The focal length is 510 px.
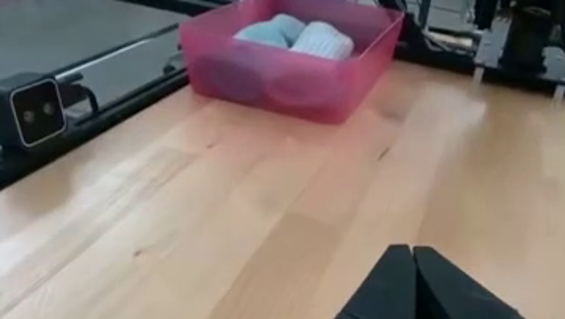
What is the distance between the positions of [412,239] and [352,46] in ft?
1.14

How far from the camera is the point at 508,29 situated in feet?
2.13

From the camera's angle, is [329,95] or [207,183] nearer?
[207,183]

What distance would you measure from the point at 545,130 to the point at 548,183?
12.7cm

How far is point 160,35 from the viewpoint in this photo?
319.4 centimetres

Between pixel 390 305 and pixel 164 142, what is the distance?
39.5 cm

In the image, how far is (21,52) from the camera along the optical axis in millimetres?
2855

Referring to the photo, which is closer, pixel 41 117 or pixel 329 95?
pixel 41 117

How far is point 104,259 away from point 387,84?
404mm

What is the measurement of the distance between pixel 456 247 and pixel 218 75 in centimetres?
29.5

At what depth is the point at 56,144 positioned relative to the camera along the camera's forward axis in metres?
0.43

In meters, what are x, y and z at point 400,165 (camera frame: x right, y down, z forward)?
(0.103, 0.005, 0.441)

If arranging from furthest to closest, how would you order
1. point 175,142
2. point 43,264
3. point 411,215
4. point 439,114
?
1. point 439,114
2. point 175,142
3. point 411,215
4. point 43,264

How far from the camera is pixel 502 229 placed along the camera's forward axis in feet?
1.19

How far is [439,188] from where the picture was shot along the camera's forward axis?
409 mm

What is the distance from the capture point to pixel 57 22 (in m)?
3.33

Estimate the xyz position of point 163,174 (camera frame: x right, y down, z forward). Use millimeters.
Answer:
(-88, 12, 407)

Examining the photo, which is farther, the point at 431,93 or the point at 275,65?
the point at 431,93

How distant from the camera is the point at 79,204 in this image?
368 millimetres

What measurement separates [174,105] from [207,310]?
0.28m

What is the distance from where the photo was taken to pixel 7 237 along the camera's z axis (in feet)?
1.09

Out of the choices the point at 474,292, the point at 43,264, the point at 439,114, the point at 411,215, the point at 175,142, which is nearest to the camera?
the point at 474,292

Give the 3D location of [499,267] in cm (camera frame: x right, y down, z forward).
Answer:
(14.4, 7.2, 32.2)
